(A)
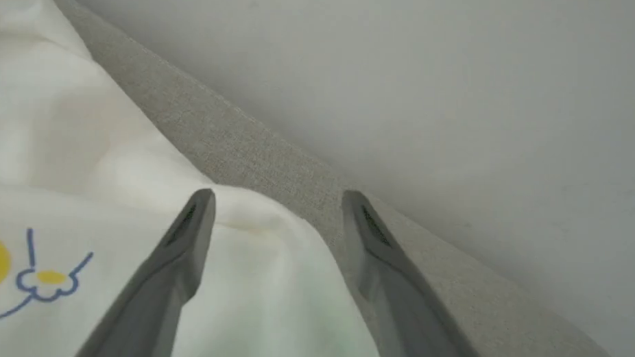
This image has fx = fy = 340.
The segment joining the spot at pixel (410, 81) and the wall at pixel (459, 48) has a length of 4.0 cm.
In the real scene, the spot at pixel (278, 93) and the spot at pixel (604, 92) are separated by 22.3 cm, point to point.
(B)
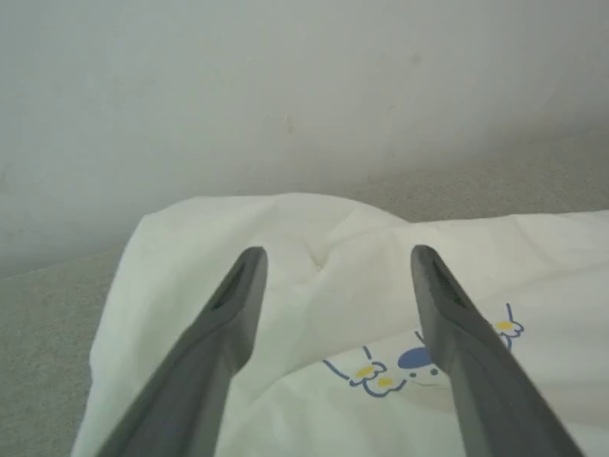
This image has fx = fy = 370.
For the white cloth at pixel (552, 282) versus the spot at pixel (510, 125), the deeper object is the spot at pixel (510, 125).
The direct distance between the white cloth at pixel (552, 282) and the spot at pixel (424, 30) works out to 22.9 cm.
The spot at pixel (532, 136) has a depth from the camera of 43.8 cm.
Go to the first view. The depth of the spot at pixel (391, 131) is 28.9 cm.
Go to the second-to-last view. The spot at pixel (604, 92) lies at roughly 20.8 cm from the camera.
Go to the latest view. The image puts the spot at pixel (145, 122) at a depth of 30.7 cm.
